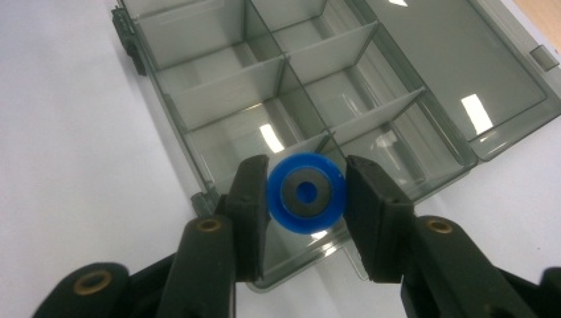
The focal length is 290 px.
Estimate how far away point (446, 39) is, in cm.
22.4
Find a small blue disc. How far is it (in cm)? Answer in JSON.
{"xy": [306, 191], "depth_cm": 8.7}
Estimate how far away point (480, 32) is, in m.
0.230
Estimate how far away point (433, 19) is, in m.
0.228
